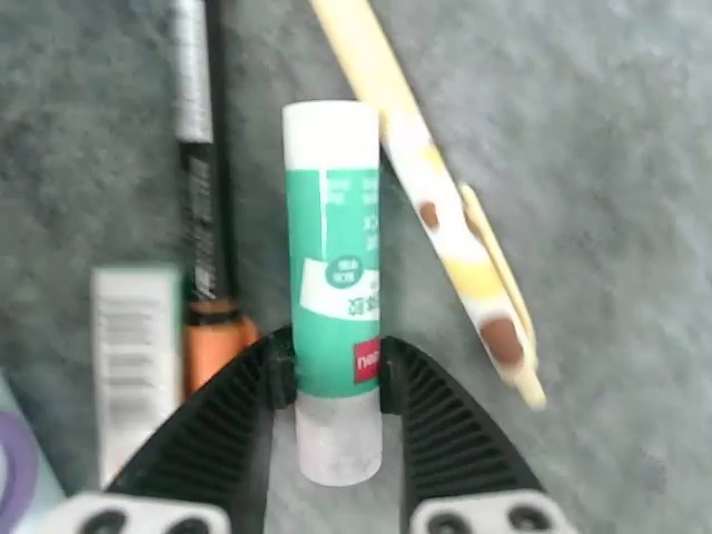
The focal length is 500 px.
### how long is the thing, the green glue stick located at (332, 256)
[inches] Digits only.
3.2

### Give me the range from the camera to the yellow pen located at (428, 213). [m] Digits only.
0.114

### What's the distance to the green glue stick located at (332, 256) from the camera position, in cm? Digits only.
10.0

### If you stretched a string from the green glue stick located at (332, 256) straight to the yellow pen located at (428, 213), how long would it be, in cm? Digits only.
2.7

